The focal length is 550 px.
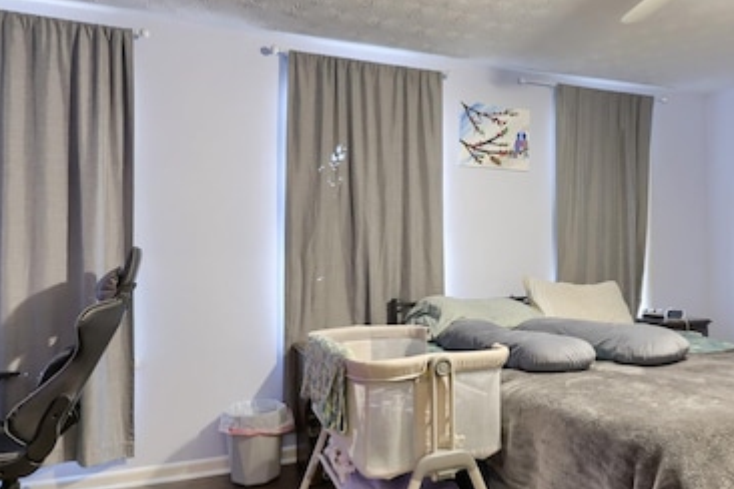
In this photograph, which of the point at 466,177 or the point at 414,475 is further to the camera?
the point at 466,177

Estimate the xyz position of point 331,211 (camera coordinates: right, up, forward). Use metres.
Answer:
(-0.18, 0.19, 3.20)

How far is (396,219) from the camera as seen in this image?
10.8 ft

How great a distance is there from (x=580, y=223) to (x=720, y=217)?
4.10 ft

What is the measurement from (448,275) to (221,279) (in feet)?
4.43

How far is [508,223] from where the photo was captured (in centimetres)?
357

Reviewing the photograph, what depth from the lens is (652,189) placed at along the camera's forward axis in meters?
3.87

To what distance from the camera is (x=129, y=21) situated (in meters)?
3.03

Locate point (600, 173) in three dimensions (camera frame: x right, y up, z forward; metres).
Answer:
(1.65, 0.50, 3.65)

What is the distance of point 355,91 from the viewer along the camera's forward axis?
324cm

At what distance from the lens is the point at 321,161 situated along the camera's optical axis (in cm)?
321

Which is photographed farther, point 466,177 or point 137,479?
point 466,177

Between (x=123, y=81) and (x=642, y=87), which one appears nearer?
(x=123, y=81)

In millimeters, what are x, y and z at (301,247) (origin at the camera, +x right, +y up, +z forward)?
(-343, -21, 3141)

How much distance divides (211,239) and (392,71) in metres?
1.43

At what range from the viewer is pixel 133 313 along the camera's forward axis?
295 cm

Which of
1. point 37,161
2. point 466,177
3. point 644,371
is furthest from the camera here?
point 466,177

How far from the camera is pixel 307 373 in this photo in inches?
90.1

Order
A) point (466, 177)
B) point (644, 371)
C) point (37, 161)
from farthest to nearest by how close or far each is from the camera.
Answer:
point (466, 177)
point (37, 161)
point (644, 371)

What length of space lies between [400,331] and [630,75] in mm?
2499

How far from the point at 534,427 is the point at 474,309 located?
4.44 ft

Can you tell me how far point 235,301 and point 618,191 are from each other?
2.65 metres

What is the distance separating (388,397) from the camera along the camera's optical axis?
1.62 m
